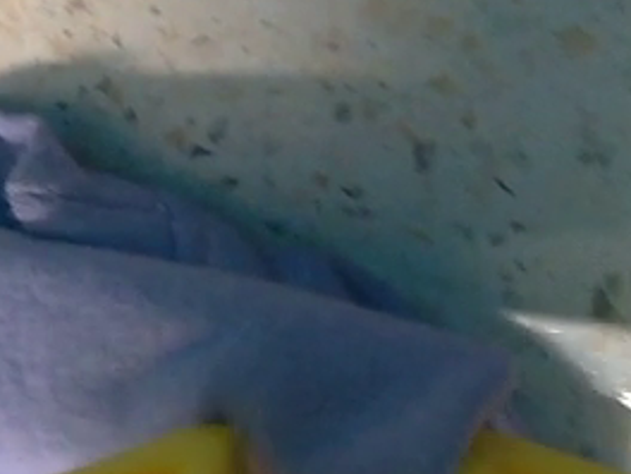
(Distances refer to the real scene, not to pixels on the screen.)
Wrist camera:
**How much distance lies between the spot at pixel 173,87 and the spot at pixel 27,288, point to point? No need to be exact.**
3 centimeters

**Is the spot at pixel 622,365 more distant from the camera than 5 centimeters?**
Yes

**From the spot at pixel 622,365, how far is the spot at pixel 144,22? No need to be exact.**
Estimated: 7 centimeters.

